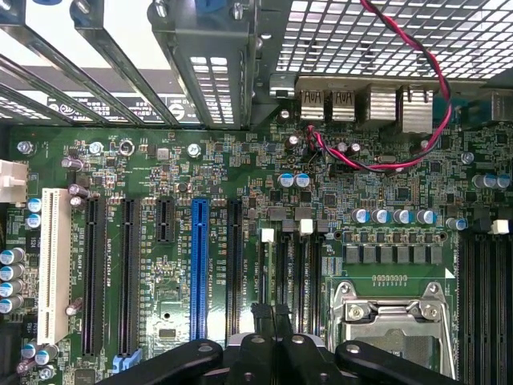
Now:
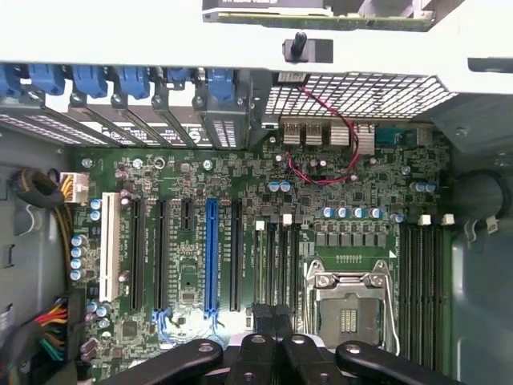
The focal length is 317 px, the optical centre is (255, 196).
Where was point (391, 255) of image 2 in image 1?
[448, 275]
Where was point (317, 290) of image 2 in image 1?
[348, 325]
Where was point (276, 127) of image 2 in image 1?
[291, 93]
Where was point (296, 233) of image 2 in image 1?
[318, 246]
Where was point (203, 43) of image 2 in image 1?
out of view
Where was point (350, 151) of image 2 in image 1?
[398, 128]
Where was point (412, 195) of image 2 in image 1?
[475, 192]
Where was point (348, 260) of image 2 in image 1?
[389, 282]
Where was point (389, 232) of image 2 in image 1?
[444, 243]
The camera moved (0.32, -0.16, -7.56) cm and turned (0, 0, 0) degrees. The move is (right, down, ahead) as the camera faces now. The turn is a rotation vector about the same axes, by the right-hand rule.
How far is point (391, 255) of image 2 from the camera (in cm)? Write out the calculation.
Same point in image 1: (448, 275)
Lens distortion: small
Corrected for the turn = (448, 275) rotated by (0, 0, 0) degrees = (448, 275)
Shift in x = 448 - 391 = 57 px
Pixels from centre = 448 - 255 = 193 px
Depth = (focal length * move right - pixels from centre * move ahead) / shift = (317 * 0.32 - 193 * (-7.56)) / 57 = (101.44 - (-1459.08)) / 57 = 1560.52 / 57 = 27.4 cm
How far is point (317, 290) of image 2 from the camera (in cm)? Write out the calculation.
Same point in image 1: (348, 325)
Lens distortion: small
Corrected for the turn = (348, 325) rotated by (0, 0, 0) degrees = (348, 325)
Shift in y = 325 - 290 = 35 px
Pixels from centre = 325 - 196 = 129 px
Depth = (focal length * move down - pixels from centre * move ahead) / shift = (317 * (-0.16) - 129 * (-7.56)) / 35 = (-50.72 - (-975.24)) / 35 = 924.52 / 35 = 26.4 cm
